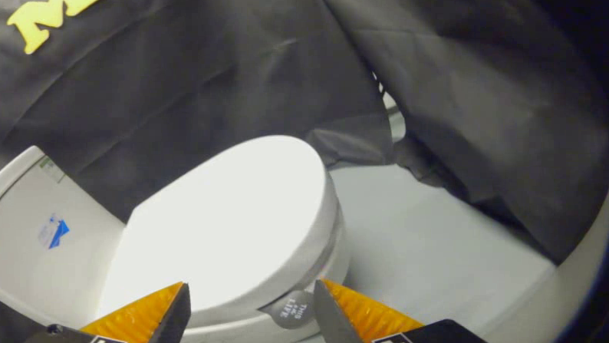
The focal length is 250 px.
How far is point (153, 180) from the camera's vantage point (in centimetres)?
97.5

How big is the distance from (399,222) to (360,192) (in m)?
0.194

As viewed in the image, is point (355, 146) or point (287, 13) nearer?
point (287, 13)

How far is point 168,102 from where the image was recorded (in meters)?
0.830

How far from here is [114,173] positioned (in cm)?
85.6

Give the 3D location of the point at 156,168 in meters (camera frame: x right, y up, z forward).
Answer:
(-0.644, 0.025, 0.952)

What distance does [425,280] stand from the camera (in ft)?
1.639

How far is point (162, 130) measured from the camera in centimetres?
87.9

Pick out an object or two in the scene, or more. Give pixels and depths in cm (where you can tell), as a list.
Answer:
- white floor (430, 246): 57.2 cm
- tank (25, 239)

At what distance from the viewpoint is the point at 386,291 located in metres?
0.512

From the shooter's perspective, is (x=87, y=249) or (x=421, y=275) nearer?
(x=87, y=249)

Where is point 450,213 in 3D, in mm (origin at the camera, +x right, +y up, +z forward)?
(445, -129, 631)

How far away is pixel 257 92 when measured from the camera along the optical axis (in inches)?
37.48

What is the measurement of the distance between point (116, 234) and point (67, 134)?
0.652m

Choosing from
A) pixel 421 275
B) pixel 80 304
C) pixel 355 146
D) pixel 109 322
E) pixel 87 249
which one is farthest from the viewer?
pixel 355 146

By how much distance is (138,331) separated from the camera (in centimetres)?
6.7

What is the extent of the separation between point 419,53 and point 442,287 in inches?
24.92

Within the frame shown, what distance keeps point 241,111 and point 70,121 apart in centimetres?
74.6
